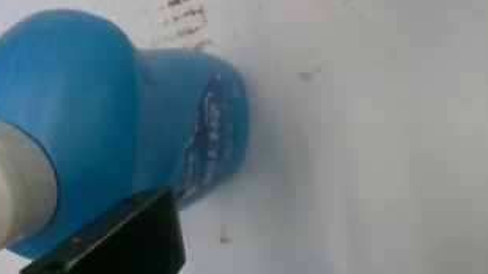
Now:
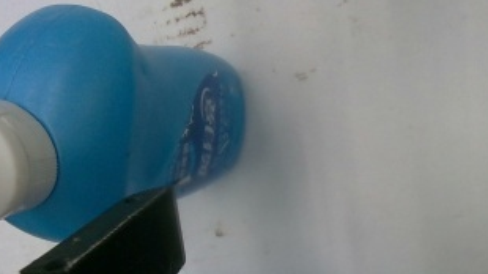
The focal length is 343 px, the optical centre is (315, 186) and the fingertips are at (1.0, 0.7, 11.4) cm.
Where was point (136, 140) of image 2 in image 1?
[140, 156]
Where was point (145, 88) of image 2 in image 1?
[148, 98]
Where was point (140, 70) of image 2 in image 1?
[142, 78]
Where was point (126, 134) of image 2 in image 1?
[130, 149]
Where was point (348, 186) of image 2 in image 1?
[355, 189]
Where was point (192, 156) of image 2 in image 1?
[198, 166]
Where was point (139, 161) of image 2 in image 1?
[144, 177]
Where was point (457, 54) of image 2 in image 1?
[467, 51]
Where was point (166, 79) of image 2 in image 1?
[169, 86]
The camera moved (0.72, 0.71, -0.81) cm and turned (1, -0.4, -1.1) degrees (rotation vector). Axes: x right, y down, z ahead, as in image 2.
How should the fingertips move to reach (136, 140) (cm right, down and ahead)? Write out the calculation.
Match in image 1: (140, 156)
Lens distortion: small
Without the rotation = (140, 156) rotated by (-1, 0.4, 1.1) degrees = (144, 159)
Shift in y = 159 - 140 = 19 px
Pixels from centre = 159 - 186 = -27 px
Depth = (focal length * move down - pixels from centre * move ahead) / shift = (343 * 0.71 - (-27) * (-0.81)) / 19 = (243.53 - 21.87) / 19 = 221.66 / 19 = 11.7 cm
Right of the camera = (x - centre x) * depth / focal length = (136 - 315) * 11.7 / 343 = -6.1 cm
Down from the camera = (y - centre y) * depth / focal length = (140 - 186) * 11.7 / 343 = -1.6 cm
Offset = (right, down, depth) - fingertips = (-6.1, -1.6, 11.7) - (1.0, 0.7, 11.4) = (-7.1, -2.3, 0.3) cm
Between the fingers? no
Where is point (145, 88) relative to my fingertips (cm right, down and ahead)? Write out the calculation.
Match in image 1: (148, 98)
Lens distortion: small
Without the rotation = (148, 98) rotated by (-1, 0.4, 1.1) degrees = (153, 101)
Shift in y = 101 - 88 = 13 px
Pixels from centre = 101 - 186 = -85 px
Depth = (focal length * move down - pixels from centre * move ahead) / shift = (343 * 0.71 - (-85) * (-0.81)) / 13 = (243.53 - 68.85) / 13 = 174.68 / 13 = 13.4 cm
Right of the camera = (x - centre x) * depth / focal length = (145 - 315) * 13.4 / 343 = -6.6 cm
Down from the camera = (y - centre y) * depth / focal length = (88 - 186) * 13.4 / 343 = -3.8 cm
Offset = (right, down, depth) - fingertips = (-6.6, -3.8, 13.4) - (1.0, 0.7, 11.4) = (-7.6, -4.5, 2.0) cm
Between the fingers? no
